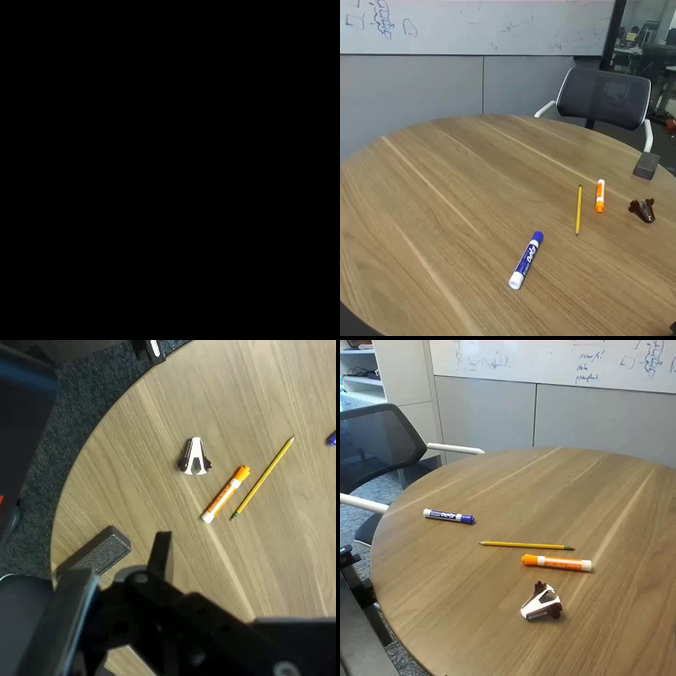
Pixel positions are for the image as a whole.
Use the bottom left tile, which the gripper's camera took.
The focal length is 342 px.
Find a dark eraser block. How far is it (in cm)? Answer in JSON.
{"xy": [98, 552], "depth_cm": 56.1}
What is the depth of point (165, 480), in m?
0.557
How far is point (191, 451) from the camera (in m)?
0.540
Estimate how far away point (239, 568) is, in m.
0.695
